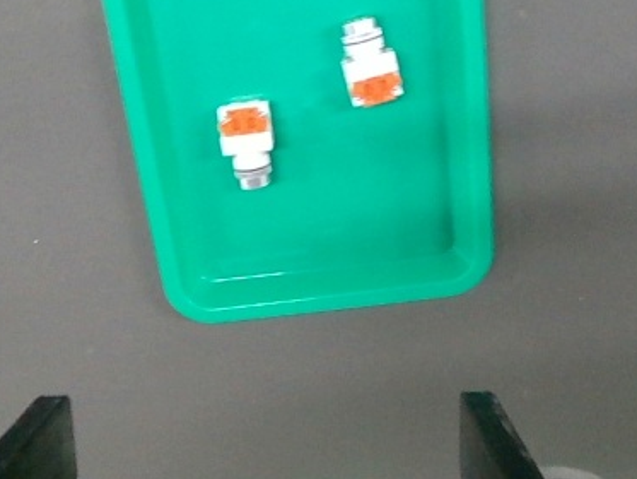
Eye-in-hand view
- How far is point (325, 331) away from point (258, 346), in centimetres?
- 6.0 cm
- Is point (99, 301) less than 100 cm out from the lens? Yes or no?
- yes
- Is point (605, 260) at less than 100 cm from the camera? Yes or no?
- yes
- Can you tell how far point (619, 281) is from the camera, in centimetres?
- 56.9 cm
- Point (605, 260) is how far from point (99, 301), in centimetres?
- 42.9 cm
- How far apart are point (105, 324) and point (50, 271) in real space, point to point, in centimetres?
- 6.5 cm
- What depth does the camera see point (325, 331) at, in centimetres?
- 58.1 cm
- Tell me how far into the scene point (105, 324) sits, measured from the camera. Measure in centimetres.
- 57.5 cm
